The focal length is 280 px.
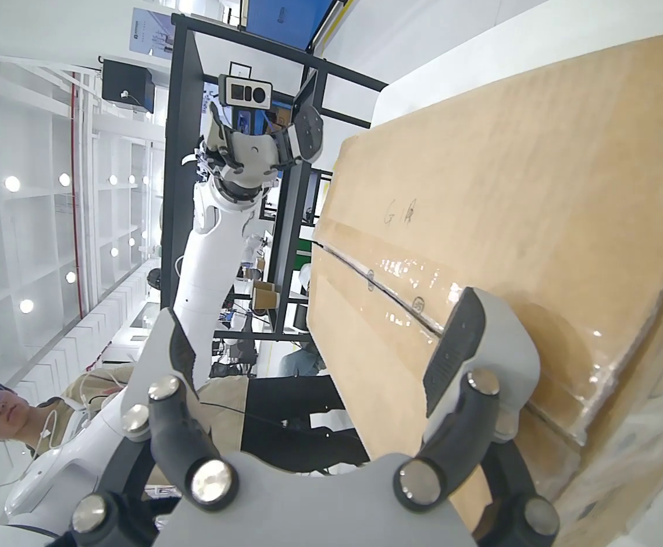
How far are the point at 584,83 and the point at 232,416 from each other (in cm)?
103.7

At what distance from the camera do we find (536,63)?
10.70 inches

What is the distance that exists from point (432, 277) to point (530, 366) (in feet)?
0.236

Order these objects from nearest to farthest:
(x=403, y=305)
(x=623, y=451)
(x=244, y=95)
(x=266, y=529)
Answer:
(x=266, y=529)
(x=623, y=451)
(x=403, y=305)
(x=244, y=95)

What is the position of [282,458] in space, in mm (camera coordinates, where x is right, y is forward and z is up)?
(-165, 906, -612)

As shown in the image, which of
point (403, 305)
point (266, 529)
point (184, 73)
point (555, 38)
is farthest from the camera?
point (184, 73)

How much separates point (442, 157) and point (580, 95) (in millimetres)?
66

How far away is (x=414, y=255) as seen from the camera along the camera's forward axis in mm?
159

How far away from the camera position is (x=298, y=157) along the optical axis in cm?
35.8

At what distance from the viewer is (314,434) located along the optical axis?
999 millimetres

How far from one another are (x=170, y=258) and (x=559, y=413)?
2.650 ft

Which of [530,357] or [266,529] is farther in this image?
[530,357]

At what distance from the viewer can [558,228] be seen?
8.7 centimetres

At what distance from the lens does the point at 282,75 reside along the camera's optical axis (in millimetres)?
3641

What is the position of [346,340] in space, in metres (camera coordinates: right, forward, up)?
(0.012, 0.232, -0.058)

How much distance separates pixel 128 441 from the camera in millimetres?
70

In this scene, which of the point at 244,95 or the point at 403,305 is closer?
the point at 403,305

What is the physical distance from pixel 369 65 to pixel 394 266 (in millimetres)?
2602

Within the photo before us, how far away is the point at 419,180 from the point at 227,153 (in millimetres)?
264

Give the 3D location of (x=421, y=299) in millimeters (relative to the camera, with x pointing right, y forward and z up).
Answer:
(47, 148, -15)

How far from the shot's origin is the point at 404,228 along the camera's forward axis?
0.172 meters

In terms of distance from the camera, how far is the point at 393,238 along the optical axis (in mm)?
181

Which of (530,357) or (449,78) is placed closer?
(530,357)
